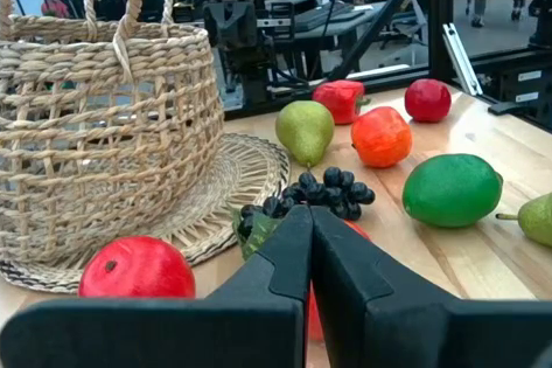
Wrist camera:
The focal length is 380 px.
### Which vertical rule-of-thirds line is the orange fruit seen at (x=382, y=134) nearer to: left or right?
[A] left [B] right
[B]

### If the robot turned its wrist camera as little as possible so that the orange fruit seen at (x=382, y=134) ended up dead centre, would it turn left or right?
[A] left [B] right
[B]

